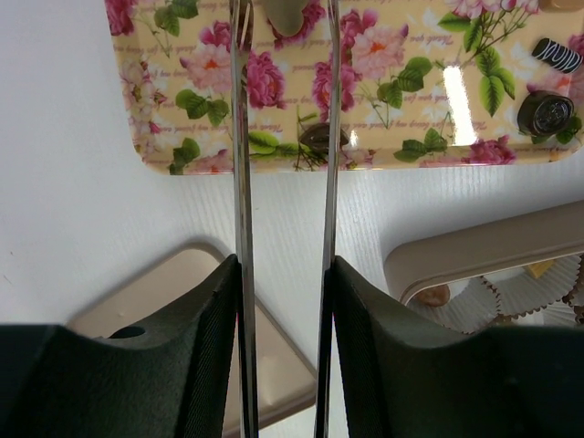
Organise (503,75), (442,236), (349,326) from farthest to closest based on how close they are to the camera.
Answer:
(442,236), (503,75), (349,326)

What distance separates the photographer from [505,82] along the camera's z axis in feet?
0.733

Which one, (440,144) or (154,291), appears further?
(154,291)

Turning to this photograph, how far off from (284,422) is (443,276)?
22.9cm

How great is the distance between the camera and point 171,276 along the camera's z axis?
29.7 cm

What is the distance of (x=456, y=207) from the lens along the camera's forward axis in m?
0.258

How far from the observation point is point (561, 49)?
8.22 inches

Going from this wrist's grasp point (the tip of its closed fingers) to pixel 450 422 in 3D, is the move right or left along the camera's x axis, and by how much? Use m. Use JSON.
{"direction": "right", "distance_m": 0.023}

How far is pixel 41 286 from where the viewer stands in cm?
31.3

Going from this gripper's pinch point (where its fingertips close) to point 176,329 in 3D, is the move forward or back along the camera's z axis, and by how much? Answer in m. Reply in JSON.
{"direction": "back", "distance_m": 0.076}

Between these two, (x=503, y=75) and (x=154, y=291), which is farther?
(x=154, y=291)

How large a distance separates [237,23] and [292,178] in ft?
0.348

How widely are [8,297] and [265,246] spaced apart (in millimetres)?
244

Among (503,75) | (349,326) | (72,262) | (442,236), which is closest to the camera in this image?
(349,326)

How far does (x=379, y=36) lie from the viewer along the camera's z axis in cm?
21.9

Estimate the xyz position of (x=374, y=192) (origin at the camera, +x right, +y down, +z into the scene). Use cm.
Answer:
(5.9, -2.0, 25.9)

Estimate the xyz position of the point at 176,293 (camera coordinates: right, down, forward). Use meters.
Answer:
(-0.099, 0.061, 0.303)

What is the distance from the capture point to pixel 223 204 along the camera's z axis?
0.272 m

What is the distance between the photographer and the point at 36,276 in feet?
1.017

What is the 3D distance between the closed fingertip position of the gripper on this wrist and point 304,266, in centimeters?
13.8

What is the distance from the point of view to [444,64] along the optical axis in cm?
22.2

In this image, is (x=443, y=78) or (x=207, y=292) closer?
(x=207, y=292)

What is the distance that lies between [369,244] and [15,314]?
326mm

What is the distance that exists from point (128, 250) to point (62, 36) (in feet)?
0.524

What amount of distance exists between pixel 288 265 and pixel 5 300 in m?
0.264

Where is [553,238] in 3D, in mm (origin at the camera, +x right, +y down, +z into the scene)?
(160, 11, 217)

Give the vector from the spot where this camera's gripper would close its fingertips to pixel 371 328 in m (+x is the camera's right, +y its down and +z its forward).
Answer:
(0.021, 0.005, -0.071)
